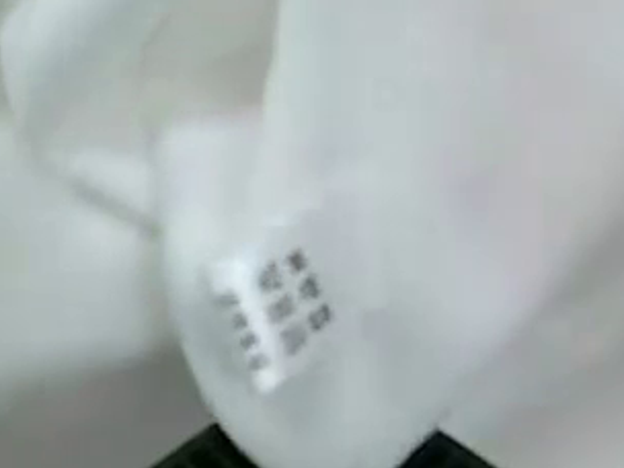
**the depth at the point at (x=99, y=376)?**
About 16.2cm

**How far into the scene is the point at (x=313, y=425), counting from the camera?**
About 12.1cm

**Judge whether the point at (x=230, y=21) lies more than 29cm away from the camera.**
No

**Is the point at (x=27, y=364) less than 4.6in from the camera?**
No

